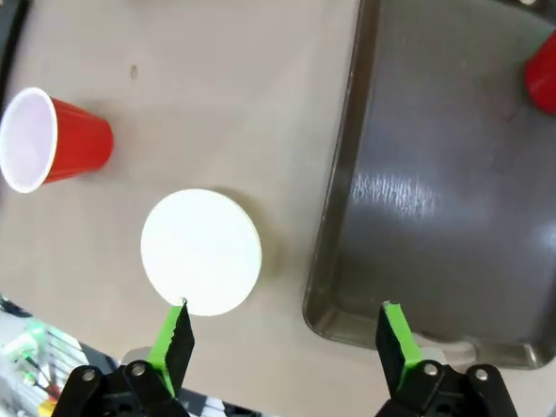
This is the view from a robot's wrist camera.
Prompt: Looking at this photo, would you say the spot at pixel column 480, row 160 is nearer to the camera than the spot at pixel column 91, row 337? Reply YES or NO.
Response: YES.

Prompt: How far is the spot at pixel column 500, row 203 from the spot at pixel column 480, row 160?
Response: 1.8 in.

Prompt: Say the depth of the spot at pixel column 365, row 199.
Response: 11.7 in.

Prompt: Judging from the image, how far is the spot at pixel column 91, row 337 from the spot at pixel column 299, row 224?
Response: 12.5 in.

